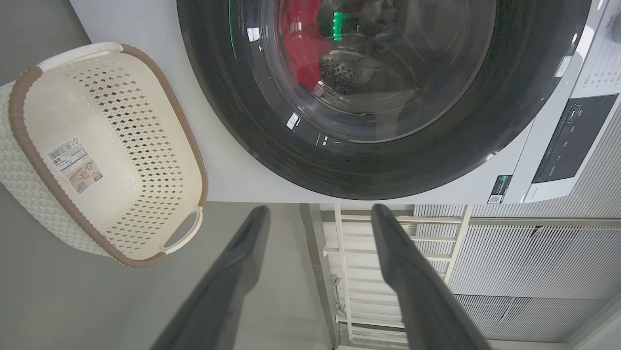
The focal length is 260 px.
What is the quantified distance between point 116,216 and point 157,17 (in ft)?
1.10

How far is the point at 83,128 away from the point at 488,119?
24.28 inches

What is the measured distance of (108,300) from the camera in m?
0.46

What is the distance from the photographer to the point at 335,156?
0.43 m

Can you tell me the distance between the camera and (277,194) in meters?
0.53

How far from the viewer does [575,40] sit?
0.27 m

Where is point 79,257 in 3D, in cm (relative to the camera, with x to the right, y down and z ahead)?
(-36.7, 13.1, 40.7)

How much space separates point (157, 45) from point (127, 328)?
517mm

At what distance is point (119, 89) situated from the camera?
1.358 feet

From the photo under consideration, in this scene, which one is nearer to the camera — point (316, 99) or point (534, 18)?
point (534, 18)

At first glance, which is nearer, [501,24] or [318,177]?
[501,24]

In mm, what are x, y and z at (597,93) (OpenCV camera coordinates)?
(399, -113, 326)

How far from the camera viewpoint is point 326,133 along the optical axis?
1.447ft

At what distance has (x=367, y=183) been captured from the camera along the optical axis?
0.43 metres

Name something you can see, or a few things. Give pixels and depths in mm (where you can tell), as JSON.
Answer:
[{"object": "white slatted wall", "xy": [508, 260]}, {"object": "control panel", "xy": [571, 140], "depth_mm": 370}, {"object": "door", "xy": [351, 166], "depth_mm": 428}]

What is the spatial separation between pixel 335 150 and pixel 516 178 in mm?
312

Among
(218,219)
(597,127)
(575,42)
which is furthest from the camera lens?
(218,219)

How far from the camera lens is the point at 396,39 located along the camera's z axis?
393 millimetres
